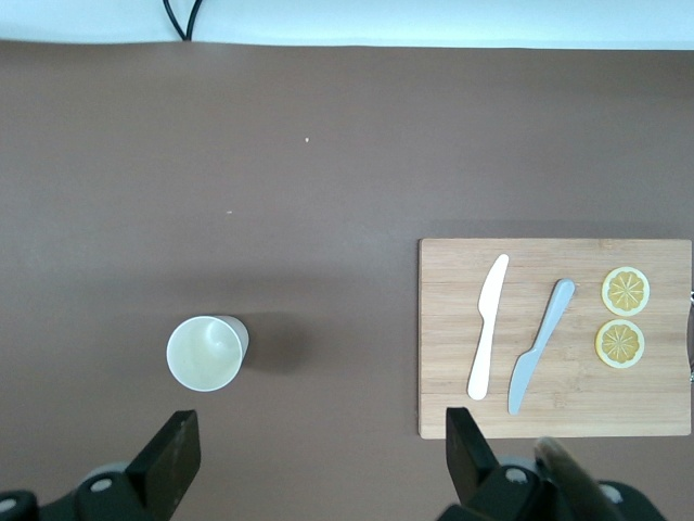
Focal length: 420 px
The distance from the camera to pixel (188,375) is 43.8 cm.
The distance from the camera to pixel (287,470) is 50.4 cm.
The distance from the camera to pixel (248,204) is 50.2 cm.
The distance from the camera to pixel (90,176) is 49.7 cm.
